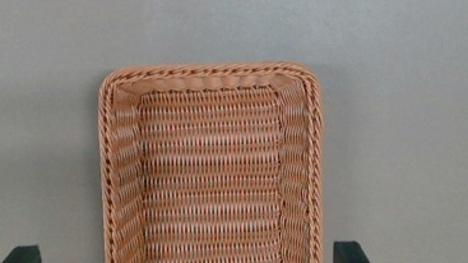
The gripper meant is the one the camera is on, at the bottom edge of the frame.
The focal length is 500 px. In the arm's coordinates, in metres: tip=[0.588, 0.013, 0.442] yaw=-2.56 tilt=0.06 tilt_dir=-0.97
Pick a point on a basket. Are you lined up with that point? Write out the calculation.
Basket: at (211, 147)
Where the gripper would land: (209, 102)
Offset right in the image: about 0.001 m
Offset up in the image: about -0.055 m
Image right, in the arm's axes = (cos(yaw), sin(yaw)) = (cos(-2.56), sin(-2.56)) = (-0.836, -0.549)
Image up, in the arm's axes = (-sin(yaw), cos(yaw)) = (0.549, -0.836)
Move = offset right * image right + offset up * image up = 0.001 * (-0.836, -0.549) + (-0.055) * (0.549, -0.836) = (-0.031, 0.045) m
New position = tip + move = (0.588, 0.013) + (-0.031, 0.045) = (0.557, 0.058) m
Length of the move = sqrt((-0.031)^2 + 0.045^2) = 0.055 m
Lined up (within 0.02 m)? 0.055 >= 0.02, so no
